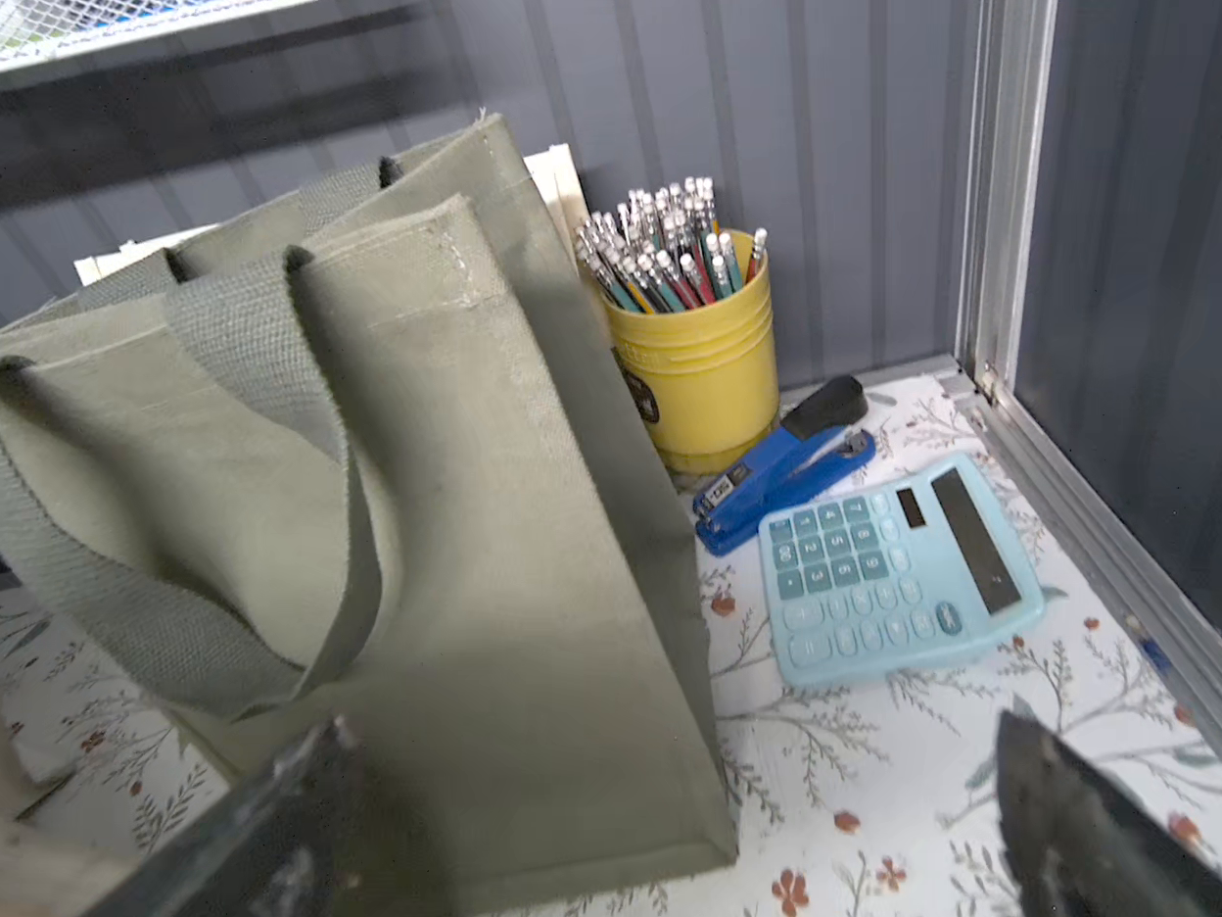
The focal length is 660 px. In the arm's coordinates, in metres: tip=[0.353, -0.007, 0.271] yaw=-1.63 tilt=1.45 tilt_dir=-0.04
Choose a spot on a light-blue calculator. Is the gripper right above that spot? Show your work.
Light-blue calculator: pixel (895, 569)
Where the gripper would land: below the picture
Offset right in the picture ≈ 0.090 m
Offset up in the picture ≈ 0.222 m
Picture right, in the arm's axes = (cos(yaw), sin(yaw)) = (cos(-1.63), sin(-1.63)) = (-0.059, -0.998)
Picture up, in the arm's axes = (-sin(yaw), cos(yaw)) = (0.998, -0.059)
Move = offset right × picture right + offset up × picture up = 0.090 × (-0.059, -0.998) + 0.222 × (0.998, -0.059) = (0.216, -0.103) m
Goal = tip + move = (0.353, -0.007) + (0.216, -0.103) = (0.569, -0.110) m
Length of the move = √(0.216² + (-0.103)²) = 0.239 m
Lined up (within 0.02 m)? 0.239 ≥ 0.02, so no
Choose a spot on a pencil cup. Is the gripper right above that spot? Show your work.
Pencil cup: pixel (699, 357)
Where the gripper would land: below the picture
Offset right in the picture ≈ -0.012 m
Offset up in the picture ≈ 0.308 m
Picture right, in the arm's axes = (cos(yaw), sin(yaw)) = (cos(-1.63), sin(-1.63)) = (-0.059, -0.998)
Picture up, in the arm's axes = (-sin(yaw), cos(yaw)) = (0.998, -0.059)
Move = offset right × picture right + offset up × picture up = -0.012 × (-0.059, -0.998) + 0.308 × (0.998, -0.059) = (0.308, -0.006) m
Goal = tip + move = (0.353, -0.007) + (0.308, -0.006) = (0.661, -0.013) m
Length of the move = √(0.308² + (-0.006)²) = 0.308 m
Lined up (within 0.02 m)? 0.308 ≥ 0.02, so no
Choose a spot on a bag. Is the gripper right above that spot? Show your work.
Bag: pixel (307, 458)
Where the gripper would land: below the picture
Offset right in the picture ≈ -0.134 m
Offset up in the picture ≈ 0.119 m
Picture right, in the arm's axes = (cos(yaw), sin(yaw)) = (cos(-1.63), sin(-1.63)) = (-0.059, -0.998)
Picture up, in the arm's axes = (-sin(yaw), cos(yaw)) = (0.998, -0.059)
Move = offset right × picture right + offset up × picture up = -0.134 × (-0.059, -0.998) + 0.119 × (0.998, -0.059) = (0.127, 0.127) m
Goal = tip + move = (0.353, -0.007) + (0.127, 0.127) = (0.480, 0.120) m
Length of the move = √(0.127² + 0.127²) = 0.180 m
Lined up (within 0.02 m)? 0.180 ≥ 0.02, so no
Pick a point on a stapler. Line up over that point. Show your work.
Stapler: pixel (810, 451)
Where the gripper would land: below the picture
Offset right in the picture ≈ 0.054 m
Offset up in the picture ≈ 0.313 m
Picture right, in the arm's axes = (cos(yaw), sin(yaw)) = (cos(-1.63), sin(-1.63)) = (-0.059, -0.998)
Picture up, in the arm's axes = (-sin(yaw), cos(yaw)) = (0.998, -0.059)
Move = offset right × picture right + offset up × picture up = 0.054 × (-0.059, -0.998) + 0.313 × (0.998, -0.059) = (0.309, -0.072) m
Goal = tip + move = (0.353, -0.007) + (0.309, -0.072) = (0.662, -0.079) m
Length of the move = √(0.309² + (-0.072)²) = 0.317 m
Lined up before the move (within 0.02 m)? 0.317 ≥ 0.02, so no
